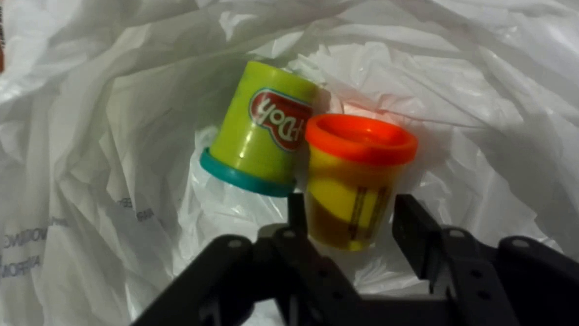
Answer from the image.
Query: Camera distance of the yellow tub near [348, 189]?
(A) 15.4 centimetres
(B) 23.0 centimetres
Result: (A) 15.4 centimetres
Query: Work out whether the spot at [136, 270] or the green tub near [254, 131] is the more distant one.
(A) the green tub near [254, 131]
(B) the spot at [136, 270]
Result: (B) the spot at [136, 270]
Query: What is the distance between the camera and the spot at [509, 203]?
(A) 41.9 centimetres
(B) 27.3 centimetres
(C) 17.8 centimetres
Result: (C) 17.8 centimetres
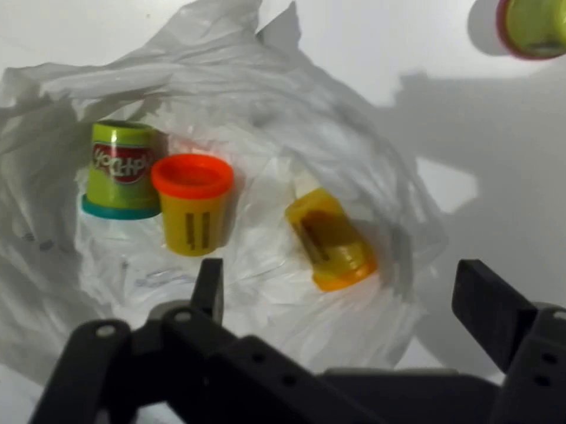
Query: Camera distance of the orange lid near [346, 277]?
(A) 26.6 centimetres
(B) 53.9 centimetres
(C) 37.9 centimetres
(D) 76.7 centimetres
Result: (A) 26.6 centimetres
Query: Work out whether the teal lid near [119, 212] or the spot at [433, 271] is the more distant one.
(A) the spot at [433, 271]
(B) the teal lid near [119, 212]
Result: (A) the spot at [433, 271]
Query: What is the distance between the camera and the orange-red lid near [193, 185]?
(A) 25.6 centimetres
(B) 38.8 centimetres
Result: (A) 25.6 centimetres
